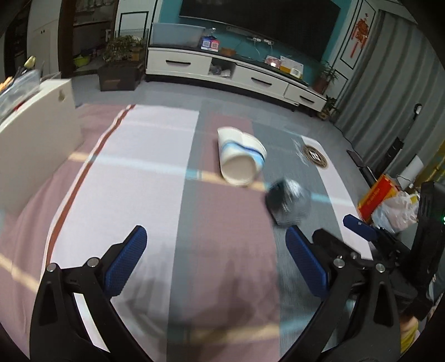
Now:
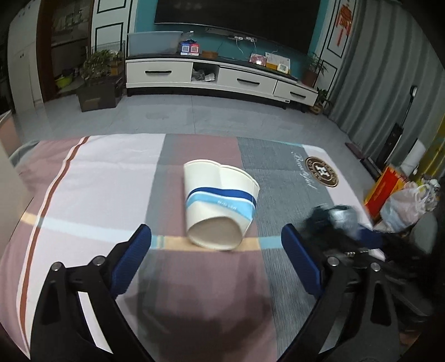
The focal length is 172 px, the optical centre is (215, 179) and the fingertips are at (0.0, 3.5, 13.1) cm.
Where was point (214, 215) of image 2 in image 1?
[240, 154]
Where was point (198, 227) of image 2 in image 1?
[228, 164]
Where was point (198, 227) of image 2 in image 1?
[228, 163]
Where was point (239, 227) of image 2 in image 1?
[255, 164]
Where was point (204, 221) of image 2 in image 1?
[234, 158]
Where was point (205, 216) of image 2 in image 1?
[235, 154]
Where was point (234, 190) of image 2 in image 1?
[251, 148]
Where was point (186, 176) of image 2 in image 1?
[219, 136]
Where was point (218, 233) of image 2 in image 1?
[241, 169]
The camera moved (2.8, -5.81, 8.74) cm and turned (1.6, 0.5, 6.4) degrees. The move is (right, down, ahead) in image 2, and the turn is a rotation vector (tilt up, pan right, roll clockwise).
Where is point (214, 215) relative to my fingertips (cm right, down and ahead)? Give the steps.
Match in image 1: (240, 154)
Lens distortion: small
Without the rotation = (240, 154) rotated by (-1.6, -0.5, -6.4) degrees = (236, 156)
Parallax in y = 156 − 215 = -59 px
Pixels from centre = 156 − 179 = -23 px
Depth = (focal length × move down − pixels from centre × move ahead) / parallax = (172 × (-5.81) − (-23) × 8.74) / (-59) = (-999.32 − (-201.02)) / (-59) = -798.3 / (-59) = 13.5 cm
Right of the camera = (x − centre x) × depth / focal length = (214 − 215) × 13.5 / 172 = -0.1 cm
Down from the camera = (y − centre y) × depth / focal length = (215 − 179) × 13.5 / 172 = 2.8 cm
Offset = (right, down, depth) − fingertips = (-0.1, 2.8, 13.5) − (0.0, 3.5, 13.1) = (-0.1, -0.7, 0.4) cm
Is that point where the fingertips would close? maybe
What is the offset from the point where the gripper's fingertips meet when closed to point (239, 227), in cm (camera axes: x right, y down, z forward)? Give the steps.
Match in image 1: (255, 164)
Lens distortion: small
Without the rotation = (255, 164) rotated by (-1.6, -0.5, -6.4) degrees = (252, 165)
Parallax in y = 165 − 227 = -62 px
Pixels from centre = 165 − 179 = -14 px
Depth = (focal length × move down − pixels from centre × move ahead) / parallax = (172 × (-5.81) − (-14) × 8.74) / (-62) = (-999.32 − (-122.36)) / (-62) = -876.96 / (-62) = 14.1 cm
Right of the camera ≈ 2.0 cm
Down from the camera ≈ 4.2 cm
Offset = (right, down, depth) − fingertips = (2.0, 4.2, 14.1) − (0.0, 3.5, 13.1) = (2.0, 0.7, 1.0) cm
Is that point where the fingertips would close? maybe
